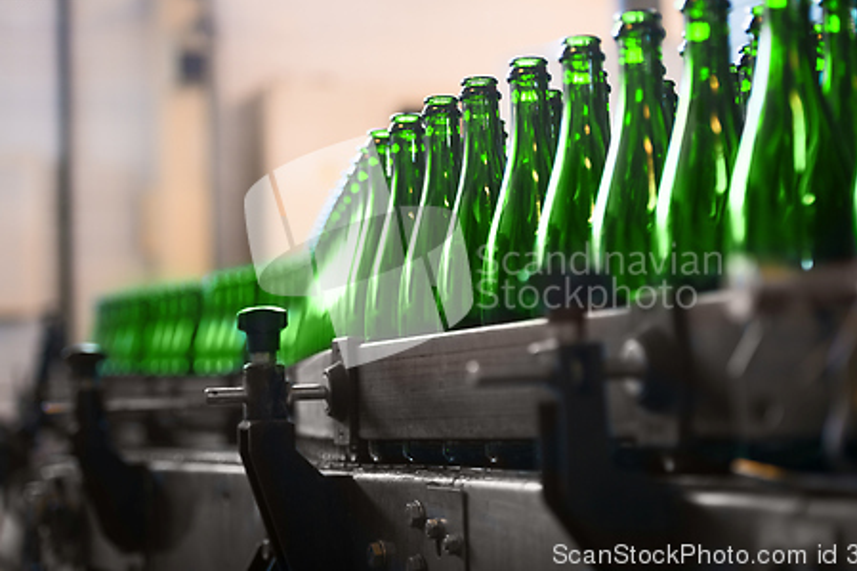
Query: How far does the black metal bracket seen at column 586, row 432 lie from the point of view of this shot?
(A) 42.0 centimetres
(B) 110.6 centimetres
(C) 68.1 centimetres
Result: B
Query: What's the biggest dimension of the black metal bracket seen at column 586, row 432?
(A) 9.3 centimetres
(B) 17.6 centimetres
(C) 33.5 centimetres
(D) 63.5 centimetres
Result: B
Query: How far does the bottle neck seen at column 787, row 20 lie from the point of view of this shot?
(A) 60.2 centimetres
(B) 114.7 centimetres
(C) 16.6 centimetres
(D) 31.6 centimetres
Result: B
